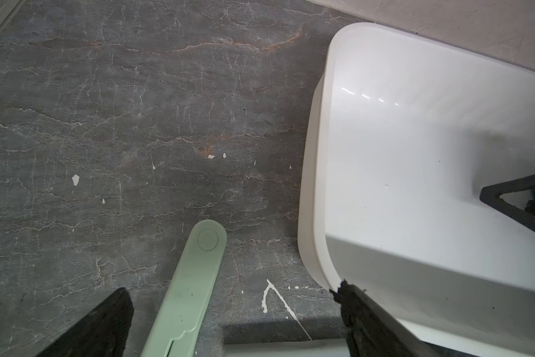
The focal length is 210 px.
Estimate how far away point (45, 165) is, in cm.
20.3
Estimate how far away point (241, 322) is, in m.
0.18
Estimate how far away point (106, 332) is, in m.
0.08
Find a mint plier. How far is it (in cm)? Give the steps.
Location: (193, 298)
Endpoints: (164, 298), (204, 314)
Size in the image = sqrt((204 - 164)**2 + (314 - 298)**2) = 43 px
Physical size ~ 3.2 cm
Depth = focal length * physical size / size in the image = 210 * 3.2 / 43 = 15.6 cm
